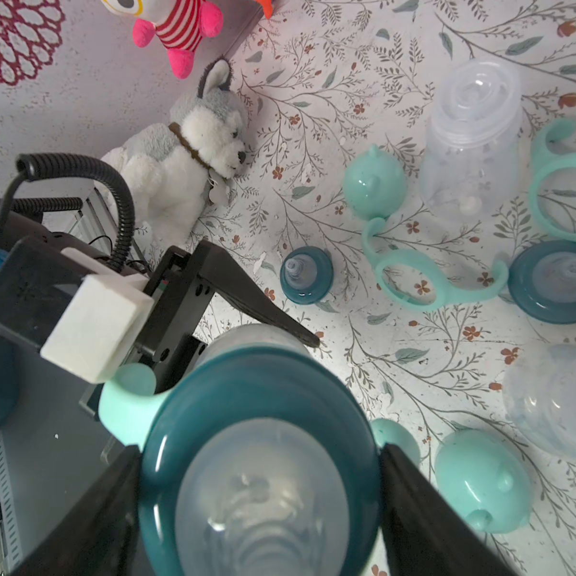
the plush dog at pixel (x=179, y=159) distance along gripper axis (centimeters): 39.0
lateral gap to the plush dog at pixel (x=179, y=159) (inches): left by 4.4
